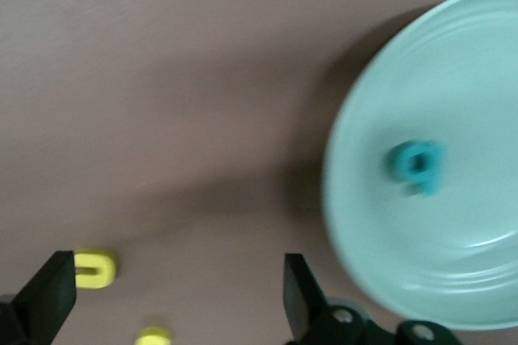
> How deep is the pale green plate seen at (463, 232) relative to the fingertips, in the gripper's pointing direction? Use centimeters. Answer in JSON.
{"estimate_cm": 6.6}
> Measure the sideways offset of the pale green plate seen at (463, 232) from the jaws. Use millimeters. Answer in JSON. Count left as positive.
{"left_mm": -168}
